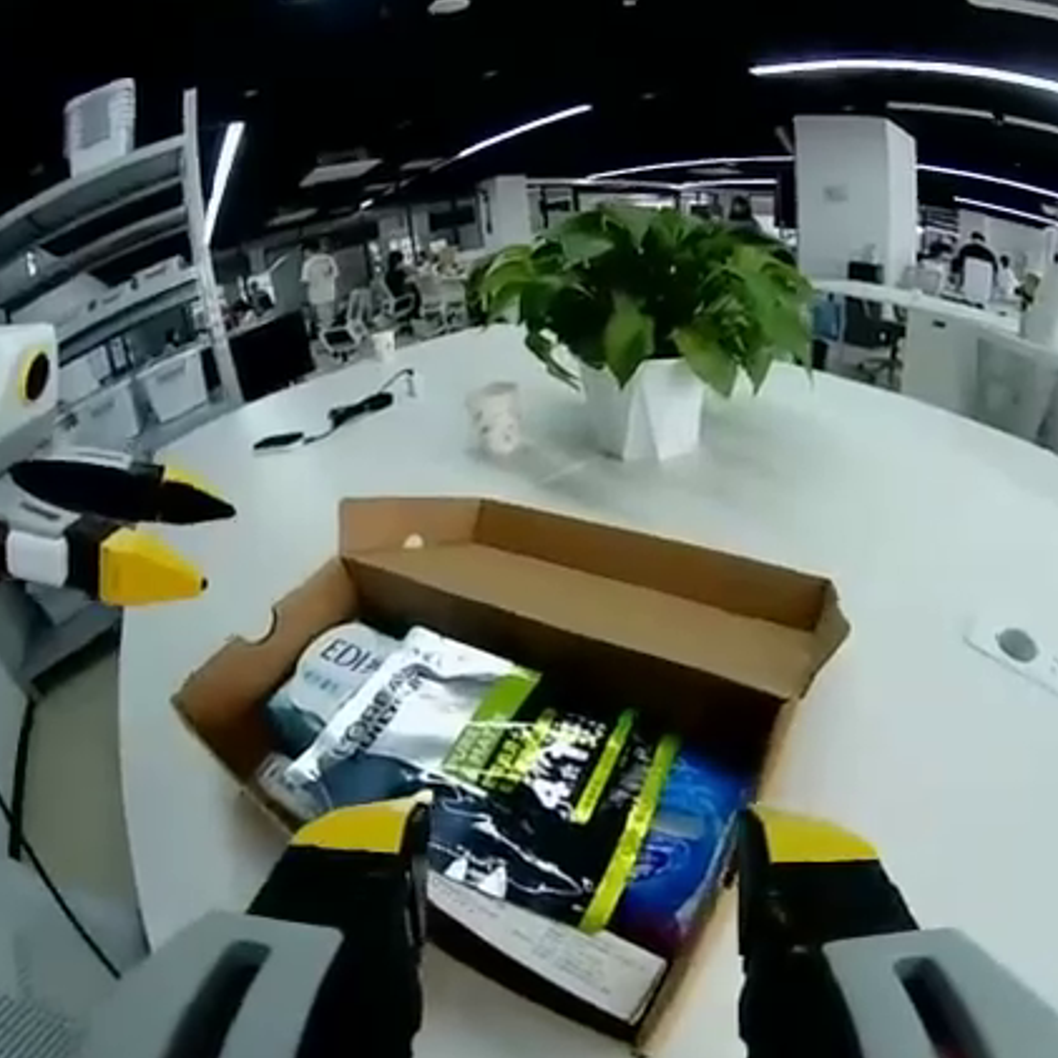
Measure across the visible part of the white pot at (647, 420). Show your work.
Real size ≈ 13.1 cm
Edges: (589, 409), (699, 409)
Size in the image = 699 - 589 = 110 px
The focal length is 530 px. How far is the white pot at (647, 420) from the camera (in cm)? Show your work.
Depth = focal length * real size / size in the image = 530 * 13.1 / 110 = 63.1 cm
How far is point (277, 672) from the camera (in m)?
0.29
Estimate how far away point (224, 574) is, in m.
0.49
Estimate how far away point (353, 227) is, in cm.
503.9
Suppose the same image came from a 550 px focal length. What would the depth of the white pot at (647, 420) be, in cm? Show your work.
Depth = focal length * real size / size in the image = 550 * 13.1 / 110 = 65.5 cm
